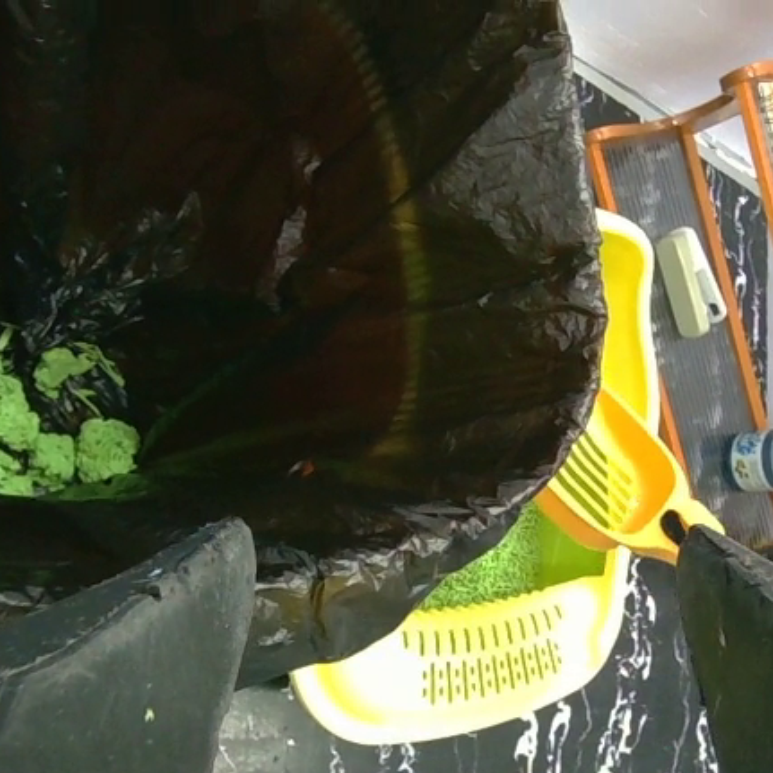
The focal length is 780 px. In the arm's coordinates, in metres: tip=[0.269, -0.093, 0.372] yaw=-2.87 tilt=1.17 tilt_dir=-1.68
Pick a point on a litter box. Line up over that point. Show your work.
Litter box: pixel (481, 662)
Spot straight below the gripper: (301, 534)
Error right in the picture ≈ 0.245 m
Error up in the picture ≈ -0.074 m
Picture right, in the arm's axes = (cos(yaw), sin(yaw)) = (cos(-2.87), sin(-2.87)) = (-0.963, -0.268)
Picture up, in the arm's axes = (-sin(yaw), cos(yaw)) = (0.268, -0.963)
Move = error right × picture right + error up × picture up = 0.245 × (-0.963, -0.268) + (-0.074) × (0.268, -0.963) = (-0.256, 0.006) m
New position = tip + move = (0.269, -0.093) + (-0.256, 0.006) = (0.013, -0.087) m
Distance to move = √((-0.256)² + 0.006²) = 0.256 m
Lined up before moving (within 0.02 m)? 0.256 ≥ 0.02, so no
